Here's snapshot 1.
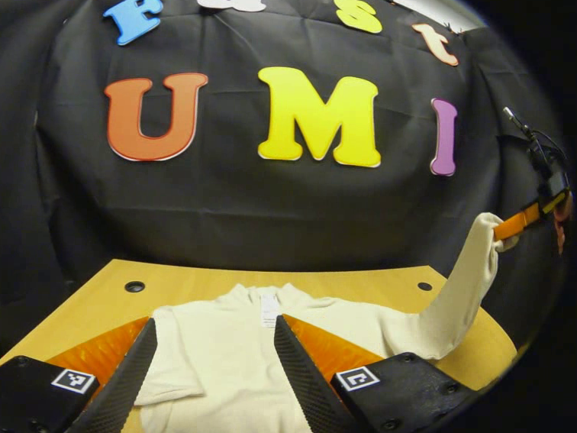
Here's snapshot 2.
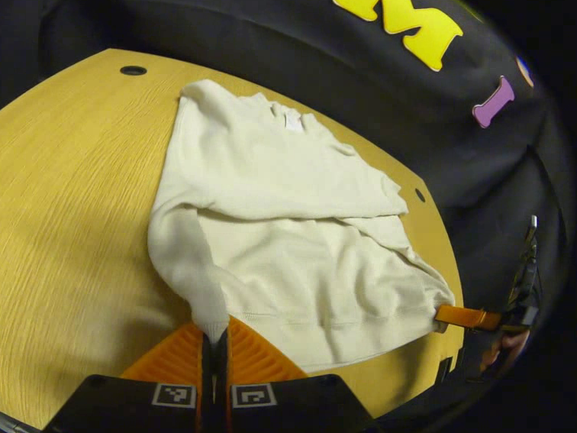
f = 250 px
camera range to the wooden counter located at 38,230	135 millimeters.
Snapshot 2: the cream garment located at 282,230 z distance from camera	281 millimeters.
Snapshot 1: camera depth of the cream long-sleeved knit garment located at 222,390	253 millimeters.
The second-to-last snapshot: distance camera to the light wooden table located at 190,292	536 millimeters.
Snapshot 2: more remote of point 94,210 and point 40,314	Point 94,210.
